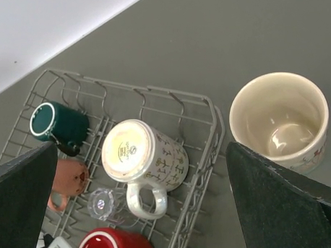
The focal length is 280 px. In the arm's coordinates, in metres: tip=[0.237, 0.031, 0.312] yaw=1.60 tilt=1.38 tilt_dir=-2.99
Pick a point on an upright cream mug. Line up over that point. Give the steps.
Upright cream mug: pixel (280, 120)
Going straight down, the gripper lands at: (264, 211)
Offset right in the image ~ 0.047 m
Offset up in the image ~ 0.112 m
Image right, in the arm's axes = (cos(yaw), sin(yaw)) = (cos(1.60), sin(1.60)) = (-0.029, 1.000)
Image up, in the arm's axes = (-sin(yaw), cos(yaw)) = (-1.000, -0.029)
Move = offset right * image right + offset up * image up = 0.047 * (-0.029, 1.000) + 0.112 * (-1.000, -0.029) = (-0.113, 0.044) m
Target = tip + move = (0.237, 0.031) + (-0.113, 0.044) = (0.124, 0.075) m
Distance to move = sqrt((-0.113)**2 + 0.044**2) = 0.121 m
Already lined up (within 0.02 m)? 0.121 >= 0.02, so no
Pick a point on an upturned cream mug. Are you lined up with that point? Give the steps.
Upturned cream mug: pixel (141, 155)
Going straight down, the gripper lands at: (264, 211)
Offset right in the image ~ -0.116 m
Offset up in the image ~ 0.064 m
Image right, in the arm's axes = (cos(yaw), sin(yaw)) = (cos(1.60), sin(1.60)) = (-0.029, 1.000)
Image up, in the arm's axes = (-sin(yaw), cos(yaw)) = (-1.000, -0.029)
Move = offset right * image right + offset up * image up = -0.116 * (-0.029, 1.000) + 0.064 * (-1.000, -0.029) = (-0.061, -0.118) m
Target = tip + move = (0.237, 0.031) + (-0.061, -0.118) = (0.176, -0.087) m
Distance to move = sqrt((-0.061)**2 + (-0.118)**2) = 0.133 m
Lined up (within 0.02 m)? 0.133 >= 0.02, so no
